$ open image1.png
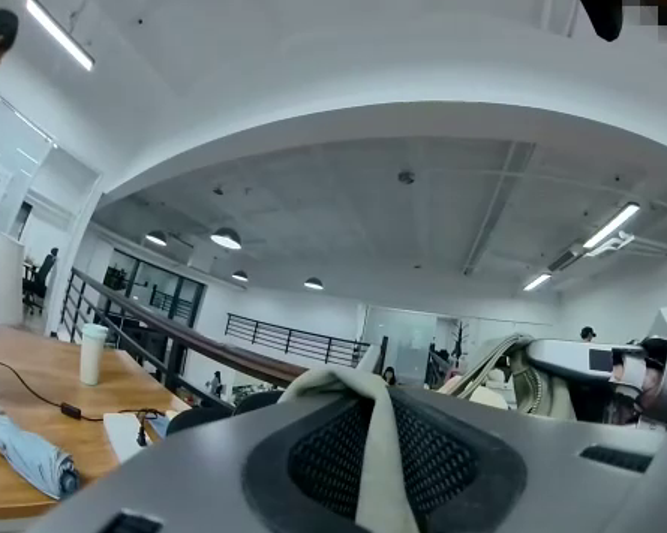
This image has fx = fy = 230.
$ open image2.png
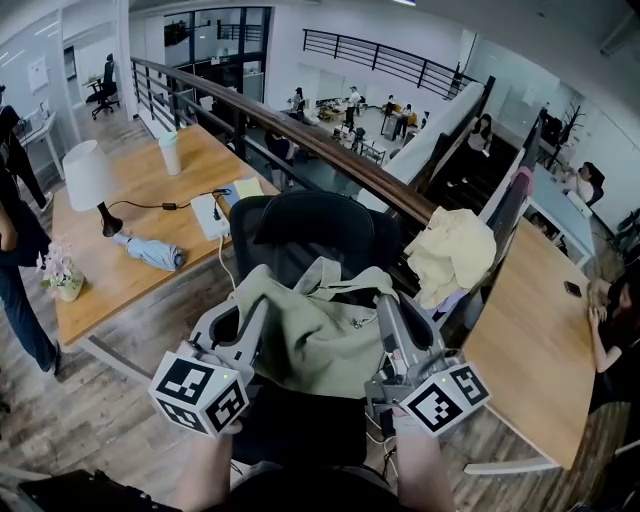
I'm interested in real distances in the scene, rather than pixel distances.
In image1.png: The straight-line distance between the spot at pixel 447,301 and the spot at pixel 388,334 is 1.8 metres.
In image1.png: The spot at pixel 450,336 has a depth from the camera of 5.1 metres.
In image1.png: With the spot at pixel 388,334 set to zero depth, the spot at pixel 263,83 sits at -4.1 metres.
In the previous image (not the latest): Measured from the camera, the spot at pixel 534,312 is 4.3 metres away.
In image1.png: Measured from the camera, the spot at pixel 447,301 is 5.1 metres away.
